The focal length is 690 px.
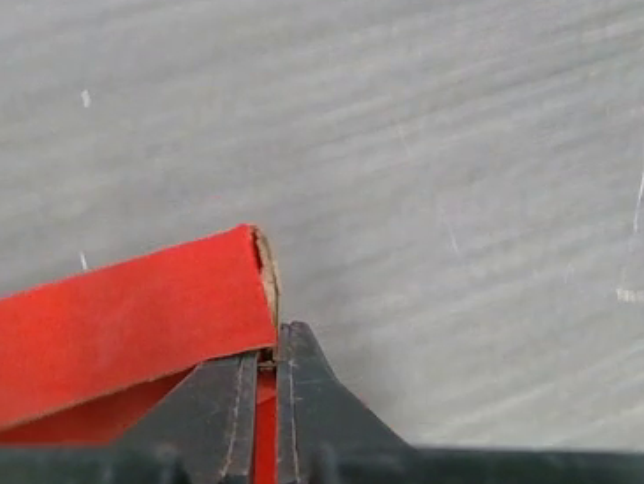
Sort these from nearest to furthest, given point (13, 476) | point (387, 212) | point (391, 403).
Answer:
point (13, 476), point (391, 403), point (387, 212)

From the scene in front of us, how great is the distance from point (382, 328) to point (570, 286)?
5.9 centimetres

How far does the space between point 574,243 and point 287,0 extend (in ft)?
0.42

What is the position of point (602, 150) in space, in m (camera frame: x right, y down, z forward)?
(0.091, -0.030, 0.231)

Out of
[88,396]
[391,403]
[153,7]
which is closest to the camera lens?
[88,396]

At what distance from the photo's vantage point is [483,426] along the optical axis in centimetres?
19.3

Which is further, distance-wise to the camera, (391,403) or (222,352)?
(391,403)

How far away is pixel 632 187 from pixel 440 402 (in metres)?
0.10

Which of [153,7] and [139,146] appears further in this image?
[153,7]

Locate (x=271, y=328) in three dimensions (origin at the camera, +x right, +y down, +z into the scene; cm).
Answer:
(-0.9, 1.4, 11.5)

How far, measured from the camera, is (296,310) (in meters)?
0.20

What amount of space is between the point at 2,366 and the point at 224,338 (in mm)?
35

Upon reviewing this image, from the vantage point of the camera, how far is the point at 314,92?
0.759ft

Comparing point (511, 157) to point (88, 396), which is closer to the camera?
point (88, 396)

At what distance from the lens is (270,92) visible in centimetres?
23.0

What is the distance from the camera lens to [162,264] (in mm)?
113

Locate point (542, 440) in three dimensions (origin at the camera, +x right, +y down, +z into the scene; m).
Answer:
(0.061, 0.055, 0.193)

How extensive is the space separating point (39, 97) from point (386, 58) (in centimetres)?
11.7

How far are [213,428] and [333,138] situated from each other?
15.2 centimetres

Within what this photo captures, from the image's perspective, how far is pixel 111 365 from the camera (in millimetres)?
106

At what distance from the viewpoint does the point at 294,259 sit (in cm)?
20.8

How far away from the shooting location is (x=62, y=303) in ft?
0.36

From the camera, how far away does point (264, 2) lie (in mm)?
244
